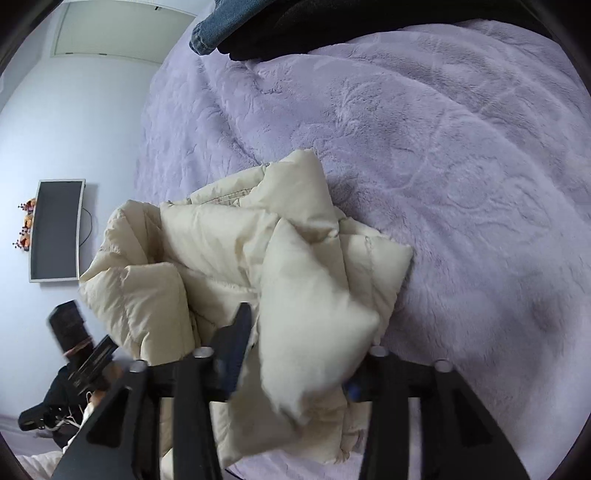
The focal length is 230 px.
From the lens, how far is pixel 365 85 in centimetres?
13.6

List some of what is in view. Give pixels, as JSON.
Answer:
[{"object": "cream puffer jacket", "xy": [259, 266]}, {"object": "black garment", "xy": [281, 37]}]

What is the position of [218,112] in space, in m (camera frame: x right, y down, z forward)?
(-0.101, -0.202, 0.273)

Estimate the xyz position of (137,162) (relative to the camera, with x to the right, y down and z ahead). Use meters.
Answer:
(-0.672, -0.401, 0.792)

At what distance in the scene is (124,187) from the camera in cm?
140.2

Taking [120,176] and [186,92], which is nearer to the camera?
[186,92]

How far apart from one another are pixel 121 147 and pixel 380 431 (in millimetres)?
2166

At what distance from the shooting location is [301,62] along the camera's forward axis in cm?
17.6

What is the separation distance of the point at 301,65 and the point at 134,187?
2.936 feet

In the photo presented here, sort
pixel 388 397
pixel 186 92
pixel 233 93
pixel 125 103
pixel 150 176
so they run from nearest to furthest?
pixel 388 397 → pixel 233 93 → pixel 186 92 → pixel 150 176 → pixel 125 103

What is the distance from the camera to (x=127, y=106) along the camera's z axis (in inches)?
55.11

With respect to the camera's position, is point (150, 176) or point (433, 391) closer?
point (433, 391)

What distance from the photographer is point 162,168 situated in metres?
0.49

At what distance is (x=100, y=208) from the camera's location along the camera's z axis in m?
1.25

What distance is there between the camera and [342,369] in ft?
0.23

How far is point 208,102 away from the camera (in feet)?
0.97

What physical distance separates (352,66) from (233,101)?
0.17 m

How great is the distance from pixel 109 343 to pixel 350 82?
473mm
